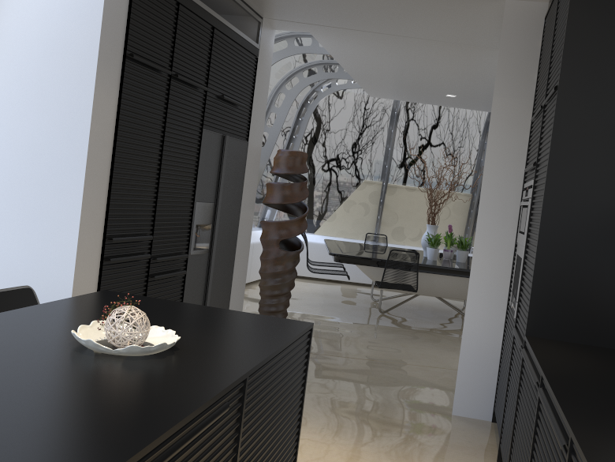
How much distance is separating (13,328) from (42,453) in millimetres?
1078

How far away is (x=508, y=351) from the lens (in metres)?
4.37

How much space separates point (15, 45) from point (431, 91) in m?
5.97

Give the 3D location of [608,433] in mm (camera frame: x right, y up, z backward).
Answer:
(840, -566, -1933)

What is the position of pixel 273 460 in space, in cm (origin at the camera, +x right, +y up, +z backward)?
(-13, -87, -268)

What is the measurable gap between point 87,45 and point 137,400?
2590 millimetres

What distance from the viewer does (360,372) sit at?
5797mm

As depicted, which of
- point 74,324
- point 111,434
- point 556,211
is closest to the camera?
point 111,434

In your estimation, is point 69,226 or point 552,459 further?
point 69,226

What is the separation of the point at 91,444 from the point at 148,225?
324cm

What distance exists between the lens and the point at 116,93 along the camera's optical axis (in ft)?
13.2

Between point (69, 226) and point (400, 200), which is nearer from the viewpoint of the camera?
point (69, 226)

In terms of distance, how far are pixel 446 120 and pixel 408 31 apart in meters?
5.48

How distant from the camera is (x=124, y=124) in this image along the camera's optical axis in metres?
4.12

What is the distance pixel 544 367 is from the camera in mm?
2711

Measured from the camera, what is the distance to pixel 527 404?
121 inches

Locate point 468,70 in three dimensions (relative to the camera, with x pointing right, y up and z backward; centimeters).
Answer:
(170, 169, -729)

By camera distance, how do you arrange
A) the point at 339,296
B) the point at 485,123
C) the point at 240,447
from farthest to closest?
the point at 485,123, the point at 339,296, the point at 240,447

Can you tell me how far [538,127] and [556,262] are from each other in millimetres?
1176

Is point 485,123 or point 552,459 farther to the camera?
point 485,123

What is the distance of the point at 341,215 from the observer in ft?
38.8

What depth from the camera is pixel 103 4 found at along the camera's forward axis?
377cm

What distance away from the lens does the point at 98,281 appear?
409cm
